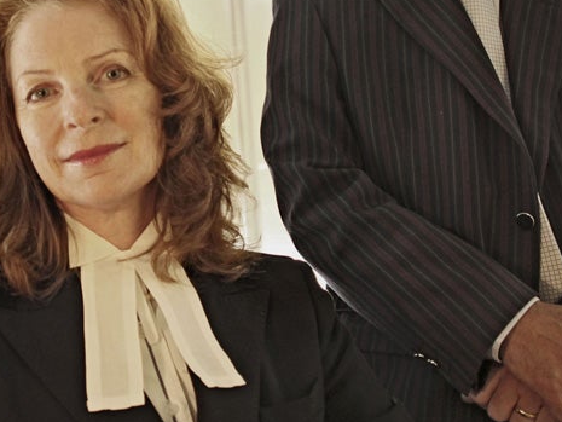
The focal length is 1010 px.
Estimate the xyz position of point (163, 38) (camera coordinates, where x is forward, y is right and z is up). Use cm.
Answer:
(124, -14, 21)

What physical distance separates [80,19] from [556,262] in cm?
70

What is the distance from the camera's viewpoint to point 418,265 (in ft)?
4.21

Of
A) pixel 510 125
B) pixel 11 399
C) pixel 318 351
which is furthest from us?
pixel 510 125

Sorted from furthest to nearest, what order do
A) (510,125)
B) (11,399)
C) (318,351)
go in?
(510,125), (318,351), (11,399)

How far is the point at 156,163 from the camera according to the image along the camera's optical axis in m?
1.19

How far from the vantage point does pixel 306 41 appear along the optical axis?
145 cm

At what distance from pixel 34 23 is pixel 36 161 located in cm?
16

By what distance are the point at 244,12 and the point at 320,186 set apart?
3.20m

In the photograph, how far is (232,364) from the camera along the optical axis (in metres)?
1.10

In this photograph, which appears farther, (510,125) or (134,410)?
(510,125)

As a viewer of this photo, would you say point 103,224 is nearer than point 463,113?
Yes

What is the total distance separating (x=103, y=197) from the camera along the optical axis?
1128 millimetres

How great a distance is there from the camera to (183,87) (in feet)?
4.02

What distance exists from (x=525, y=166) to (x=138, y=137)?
0.52 meters

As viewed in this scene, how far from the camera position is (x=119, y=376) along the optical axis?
1.02 m

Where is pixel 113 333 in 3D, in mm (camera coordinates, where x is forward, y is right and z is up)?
(1055, -176, -128)

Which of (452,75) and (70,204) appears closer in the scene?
(70,204)

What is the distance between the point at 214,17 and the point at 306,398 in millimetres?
3453

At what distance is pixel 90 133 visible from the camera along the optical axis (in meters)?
1.12

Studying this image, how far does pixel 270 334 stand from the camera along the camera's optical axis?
1.15m

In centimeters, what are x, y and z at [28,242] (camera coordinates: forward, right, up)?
(113, -29, -4)

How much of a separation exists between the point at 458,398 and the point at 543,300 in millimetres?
169
